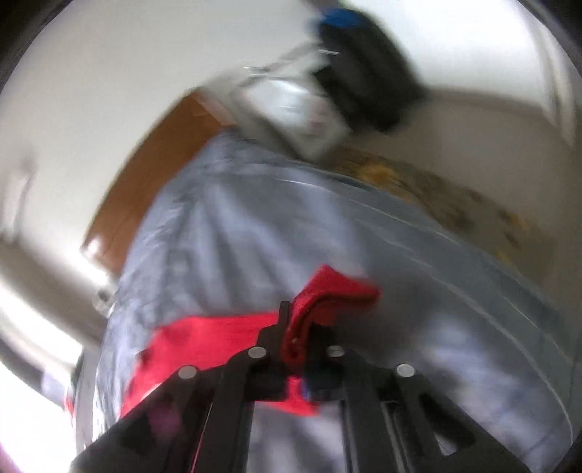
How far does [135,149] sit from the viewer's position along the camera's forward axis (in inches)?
50.17

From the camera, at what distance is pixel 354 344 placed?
17.1 centimetres

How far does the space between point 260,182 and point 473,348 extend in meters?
0.537

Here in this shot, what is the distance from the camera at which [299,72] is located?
111.4cm

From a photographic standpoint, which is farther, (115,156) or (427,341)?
(115,156)

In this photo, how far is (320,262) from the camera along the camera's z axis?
243mm

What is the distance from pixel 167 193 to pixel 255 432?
4.770 ft

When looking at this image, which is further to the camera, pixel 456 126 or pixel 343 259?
pixel 456 126

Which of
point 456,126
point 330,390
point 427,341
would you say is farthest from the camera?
point 456,126

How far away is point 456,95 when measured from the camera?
1.025 m

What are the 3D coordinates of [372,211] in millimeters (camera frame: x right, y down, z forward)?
(91, -43, 252)

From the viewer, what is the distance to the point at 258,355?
0.075 meters

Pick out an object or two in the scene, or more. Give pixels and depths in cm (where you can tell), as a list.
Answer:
- red sweater [327,291]
- dark bag [367,69]: 101.6 cm
- red fabric [211,342]: 30.3 cm

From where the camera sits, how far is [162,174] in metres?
1.398

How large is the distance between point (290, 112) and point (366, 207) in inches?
50.02

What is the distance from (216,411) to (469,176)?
3.773 feet

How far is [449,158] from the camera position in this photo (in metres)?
0.890

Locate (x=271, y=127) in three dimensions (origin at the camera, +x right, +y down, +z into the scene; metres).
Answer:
(-0.171, -0.873, 1.454)
